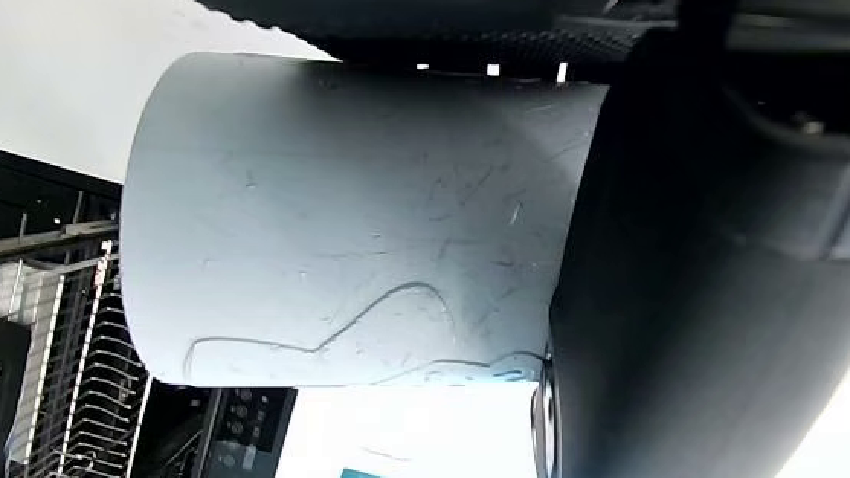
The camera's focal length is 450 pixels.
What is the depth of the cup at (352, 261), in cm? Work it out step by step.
Physical size: about 5.6 cm
Edges: (341, 386), (370, 74)
Apparent size = sqrt((370 - 341)^2 + (386 - 74)^2) = 313 px
Depth = focal length * physical size / apparent size = 450 * 5.6 / 313 = 8.1 cm
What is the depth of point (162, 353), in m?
0.077
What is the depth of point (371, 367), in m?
0.079
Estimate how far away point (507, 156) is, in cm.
8.0
